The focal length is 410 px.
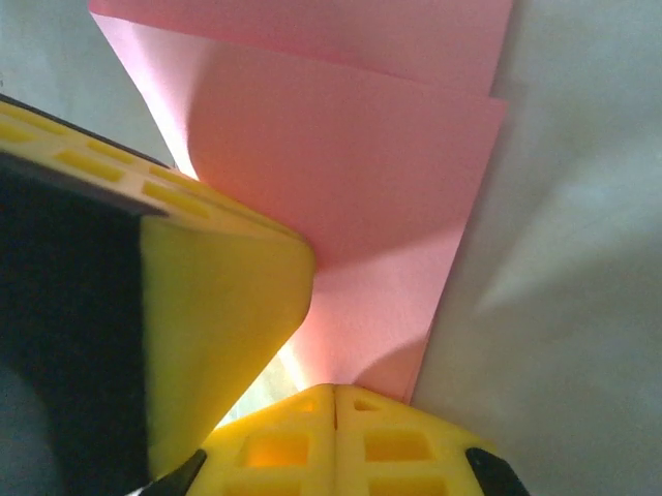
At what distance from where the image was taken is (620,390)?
6.5cm

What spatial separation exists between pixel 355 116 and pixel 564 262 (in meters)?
0.04

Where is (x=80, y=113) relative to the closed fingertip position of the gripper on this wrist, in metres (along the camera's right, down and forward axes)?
(-0.078, -0.078, 0.031)

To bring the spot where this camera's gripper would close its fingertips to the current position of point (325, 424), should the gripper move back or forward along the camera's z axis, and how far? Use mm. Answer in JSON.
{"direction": "back", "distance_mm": 22}

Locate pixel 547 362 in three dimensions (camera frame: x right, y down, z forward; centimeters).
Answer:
(3.8, 1.9, 7.0)

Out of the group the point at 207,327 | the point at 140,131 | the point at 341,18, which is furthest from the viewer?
the point at 140,131

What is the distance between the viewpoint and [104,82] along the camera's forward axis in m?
0.12

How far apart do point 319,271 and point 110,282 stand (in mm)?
46

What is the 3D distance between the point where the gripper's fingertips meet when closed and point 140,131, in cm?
8.9

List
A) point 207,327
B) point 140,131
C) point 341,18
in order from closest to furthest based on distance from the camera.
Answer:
point 207,327, point 341,18, point 140,131

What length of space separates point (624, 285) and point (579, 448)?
0.099ft

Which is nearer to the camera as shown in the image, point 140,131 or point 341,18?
point 341,18

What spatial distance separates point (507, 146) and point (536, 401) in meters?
0.04

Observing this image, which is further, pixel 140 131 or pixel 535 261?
pixel 140 131

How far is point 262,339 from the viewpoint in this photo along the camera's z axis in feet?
0.22

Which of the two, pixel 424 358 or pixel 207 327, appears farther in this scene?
pixel 424 358

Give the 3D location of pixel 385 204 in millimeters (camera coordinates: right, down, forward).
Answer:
(10, -9, 75)

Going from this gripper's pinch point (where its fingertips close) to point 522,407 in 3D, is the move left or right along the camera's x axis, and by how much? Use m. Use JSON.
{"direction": "right", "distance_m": 0.034}

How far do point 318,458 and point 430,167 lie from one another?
5.1 cm

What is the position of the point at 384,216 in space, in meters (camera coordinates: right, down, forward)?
(0.010, -0.007, 0.076)

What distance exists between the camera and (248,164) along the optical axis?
0.283ft

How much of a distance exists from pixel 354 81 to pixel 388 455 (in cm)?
6.7

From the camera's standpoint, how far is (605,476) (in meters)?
0.07

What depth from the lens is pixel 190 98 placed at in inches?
3.52

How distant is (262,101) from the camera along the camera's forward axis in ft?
0.27

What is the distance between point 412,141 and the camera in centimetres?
7.1

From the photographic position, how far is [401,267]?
0.253ft
